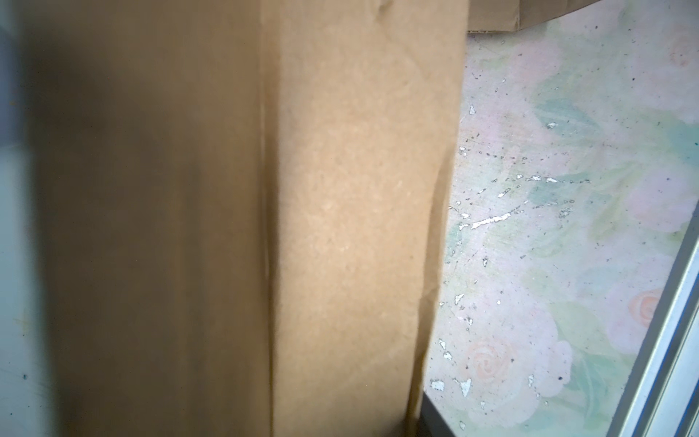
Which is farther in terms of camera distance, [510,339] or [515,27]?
[510,339]

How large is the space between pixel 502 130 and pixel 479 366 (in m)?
0.19

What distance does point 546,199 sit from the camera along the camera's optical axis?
0.672 feet

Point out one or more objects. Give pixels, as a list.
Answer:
- cardboard [340,226]

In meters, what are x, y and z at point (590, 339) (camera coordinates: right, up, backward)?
(0.214, -0.080, -0.208)

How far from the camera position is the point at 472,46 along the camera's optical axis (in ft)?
0.66

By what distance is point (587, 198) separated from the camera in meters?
0.20

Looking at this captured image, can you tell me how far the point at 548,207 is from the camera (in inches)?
8.07

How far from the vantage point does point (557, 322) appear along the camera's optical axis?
0.691ft

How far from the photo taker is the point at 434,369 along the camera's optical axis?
0.742 feet

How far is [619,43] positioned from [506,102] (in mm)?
87

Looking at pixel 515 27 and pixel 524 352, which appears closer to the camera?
pixel 515 27

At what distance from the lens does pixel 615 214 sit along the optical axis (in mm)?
200

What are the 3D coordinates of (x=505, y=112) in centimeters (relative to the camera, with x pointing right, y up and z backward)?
(13.8, 9.8, -20.3)

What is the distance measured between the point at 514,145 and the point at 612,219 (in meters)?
0.10

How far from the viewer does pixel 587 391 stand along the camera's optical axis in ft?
0.69

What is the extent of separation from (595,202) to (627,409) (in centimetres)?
16.7
